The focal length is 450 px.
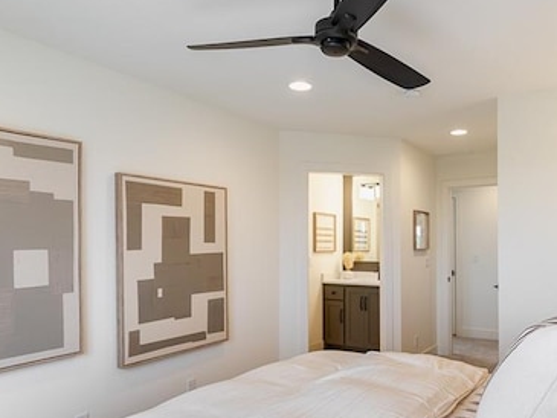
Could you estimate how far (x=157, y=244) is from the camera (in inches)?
126

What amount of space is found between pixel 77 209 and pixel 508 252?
291 centimetres

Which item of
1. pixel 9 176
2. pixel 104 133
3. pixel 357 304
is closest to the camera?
pixel 9 176

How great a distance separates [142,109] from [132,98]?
0.10 m

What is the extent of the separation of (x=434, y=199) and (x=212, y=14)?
12.7ft

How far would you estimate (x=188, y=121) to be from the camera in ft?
11.8

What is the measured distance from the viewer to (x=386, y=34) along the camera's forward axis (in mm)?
2419

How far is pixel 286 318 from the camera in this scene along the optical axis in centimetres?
429

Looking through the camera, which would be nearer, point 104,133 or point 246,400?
point 246,400

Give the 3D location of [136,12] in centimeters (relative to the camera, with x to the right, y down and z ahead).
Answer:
(-65, -92, 237)

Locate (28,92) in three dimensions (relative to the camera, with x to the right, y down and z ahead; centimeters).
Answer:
(-131, -61, 271)

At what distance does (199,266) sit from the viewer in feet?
11.4

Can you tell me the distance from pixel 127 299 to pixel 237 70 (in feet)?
5.32

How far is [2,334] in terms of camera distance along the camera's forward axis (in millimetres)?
2416

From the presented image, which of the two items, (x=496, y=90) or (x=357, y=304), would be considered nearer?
(x=496, y=90)

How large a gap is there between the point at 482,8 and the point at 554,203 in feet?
5.38

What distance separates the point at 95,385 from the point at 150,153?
1.55 m

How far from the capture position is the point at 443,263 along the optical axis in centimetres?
528

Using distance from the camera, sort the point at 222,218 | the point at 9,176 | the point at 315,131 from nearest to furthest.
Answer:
the point at 9,176 → the point at 222,218 → the point at 315,131

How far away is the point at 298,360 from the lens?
2.23 m

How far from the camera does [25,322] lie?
2505mm

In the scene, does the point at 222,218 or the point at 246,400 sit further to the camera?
the point at 222,218

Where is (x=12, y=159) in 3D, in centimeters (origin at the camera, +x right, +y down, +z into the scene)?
(-133, -23, 256)
